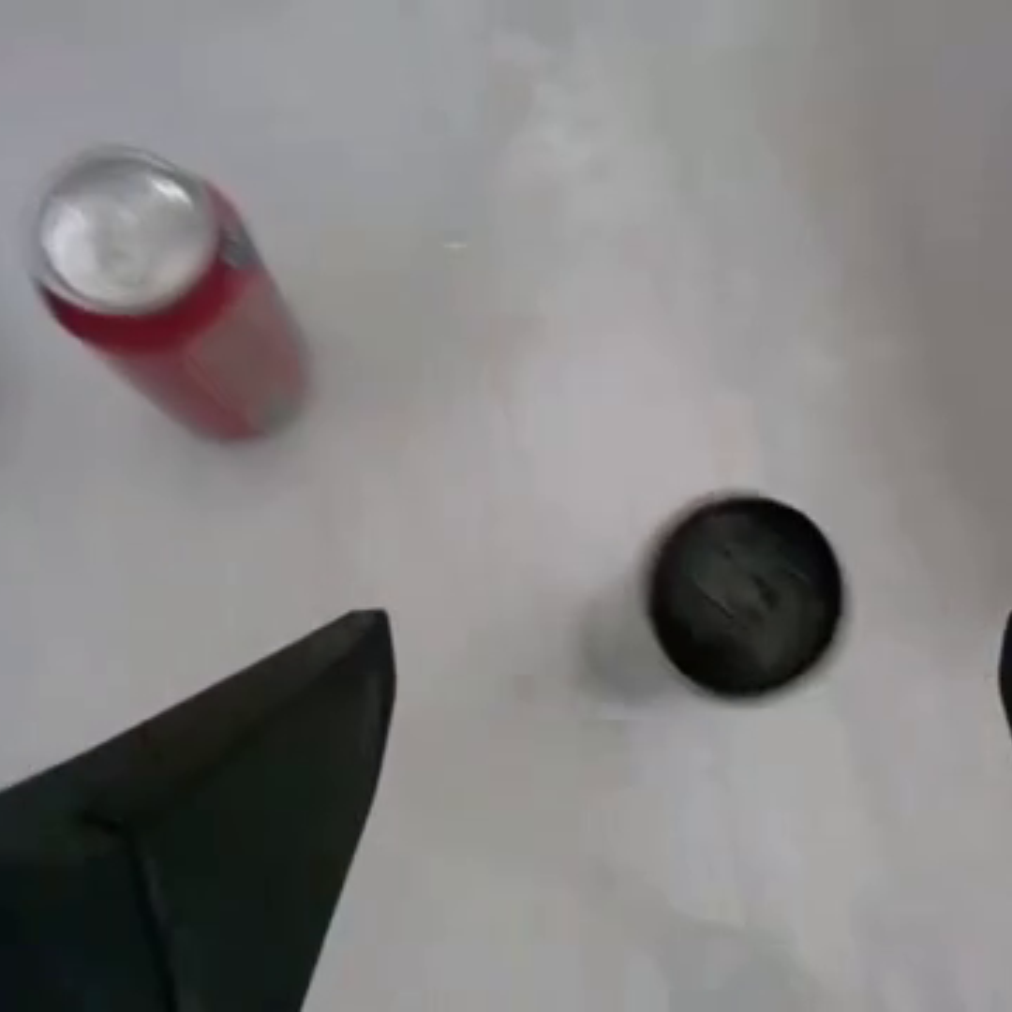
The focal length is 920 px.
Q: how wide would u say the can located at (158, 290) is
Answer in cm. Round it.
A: It's about 6 centimetres across.
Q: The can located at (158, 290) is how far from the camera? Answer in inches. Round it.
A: The depth is 11 inches.
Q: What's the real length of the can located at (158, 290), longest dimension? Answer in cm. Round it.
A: It comes to about 12 centimetres.
